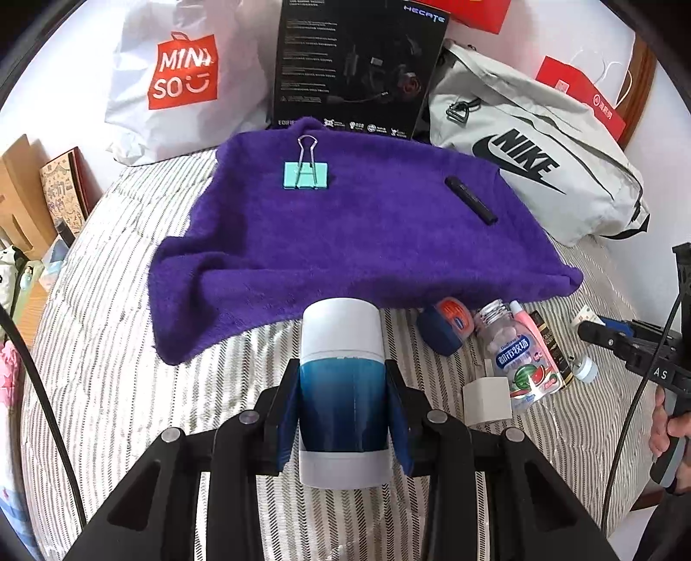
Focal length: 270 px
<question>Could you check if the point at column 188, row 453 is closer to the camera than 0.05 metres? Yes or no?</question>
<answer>no</answer>
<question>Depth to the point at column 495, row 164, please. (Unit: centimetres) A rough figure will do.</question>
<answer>29 centimetres</answer>
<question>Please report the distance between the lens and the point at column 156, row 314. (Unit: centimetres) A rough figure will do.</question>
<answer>12 centimetres</answer>
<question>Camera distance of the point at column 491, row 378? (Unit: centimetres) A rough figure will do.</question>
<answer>14 centimetres</answer>
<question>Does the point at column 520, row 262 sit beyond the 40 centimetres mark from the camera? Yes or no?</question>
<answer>no</answer>
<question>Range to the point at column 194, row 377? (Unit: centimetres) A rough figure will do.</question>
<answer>14 centimetres</answer>
